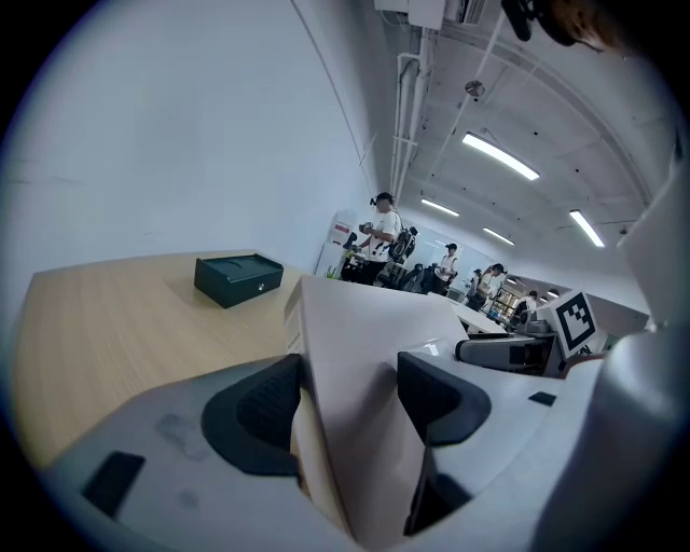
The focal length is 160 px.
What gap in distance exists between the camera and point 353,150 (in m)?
1.691

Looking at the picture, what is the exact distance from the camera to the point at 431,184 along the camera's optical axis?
4264 mm

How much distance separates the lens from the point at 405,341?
11.4cm

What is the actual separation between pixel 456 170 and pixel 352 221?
3539mm

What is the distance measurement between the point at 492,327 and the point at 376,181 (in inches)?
135.36

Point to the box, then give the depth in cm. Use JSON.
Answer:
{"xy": [362, 335], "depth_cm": 10.2}

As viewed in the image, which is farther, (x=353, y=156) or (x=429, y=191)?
(x=429, y=191)

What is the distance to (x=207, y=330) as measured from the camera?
0.251 m

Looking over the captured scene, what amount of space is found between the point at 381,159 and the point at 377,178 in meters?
0.482

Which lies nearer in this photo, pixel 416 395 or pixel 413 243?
pixel 416 395

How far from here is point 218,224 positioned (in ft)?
2.092

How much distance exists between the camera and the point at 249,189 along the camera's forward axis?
724 millimetres

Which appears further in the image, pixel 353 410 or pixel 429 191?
pixel 429 191

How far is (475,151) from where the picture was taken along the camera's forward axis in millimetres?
2301

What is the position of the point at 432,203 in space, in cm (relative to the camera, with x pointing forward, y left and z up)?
(427.2, -254.3, 212.8)

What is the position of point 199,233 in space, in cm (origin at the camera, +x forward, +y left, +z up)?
(56.1, 64.6, 18.3)

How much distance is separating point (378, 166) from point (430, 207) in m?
2.461

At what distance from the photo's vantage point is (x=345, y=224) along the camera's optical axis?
6.734 feet
